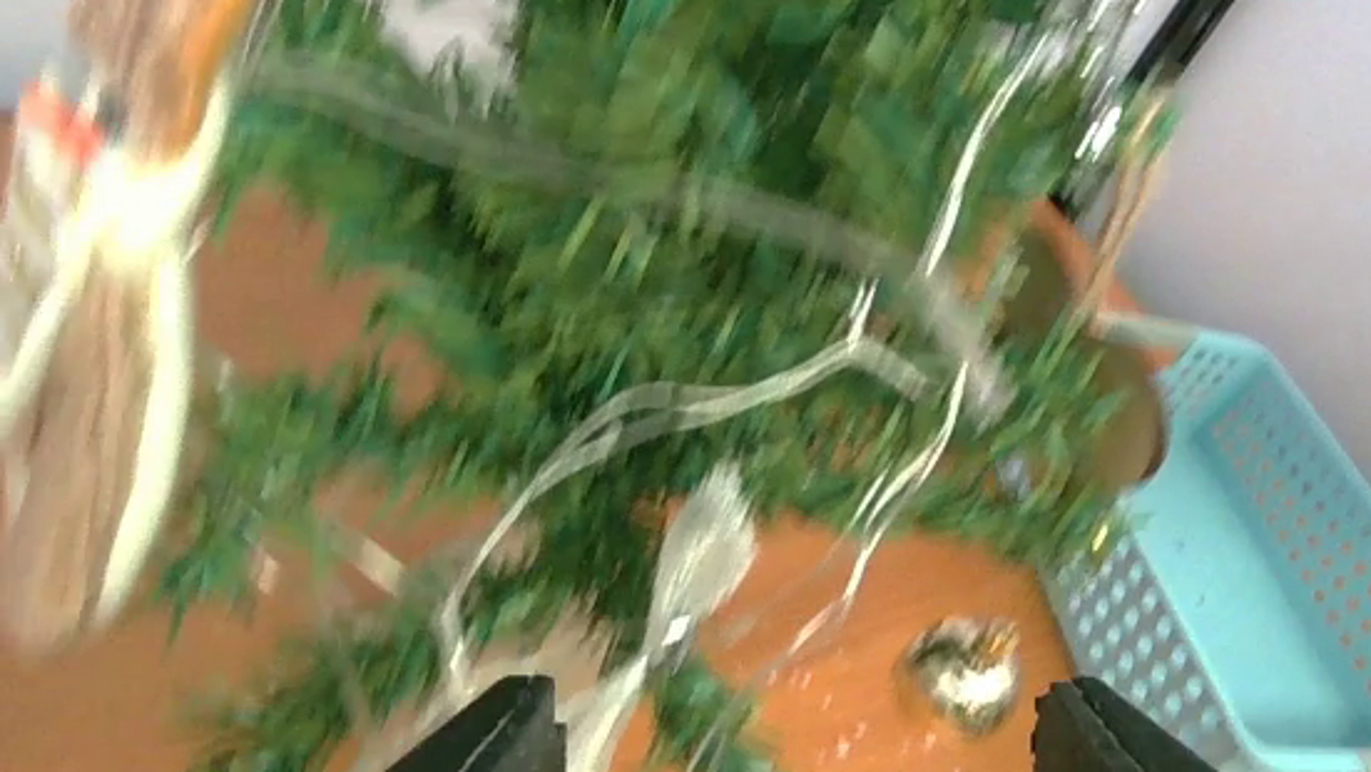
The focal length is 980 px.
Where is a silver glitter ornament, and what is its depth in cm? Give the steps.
Position in the image: (959, 666)
Edges: (899, 677), (1018, 677)
Size in the image = 1018 - 899 = 119 px
Physical size ≈ 3.6 cm
Depth = focal length · physical size / size in the image = 980 · 3.6 / 119 = 29.6 cm
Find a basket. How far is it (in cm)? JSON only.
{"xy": [1262, 611], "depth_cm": 59.2}
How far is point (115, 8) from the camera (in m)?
0.13
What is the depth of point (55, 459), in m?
0.14
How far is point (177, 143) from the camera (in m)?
0.13
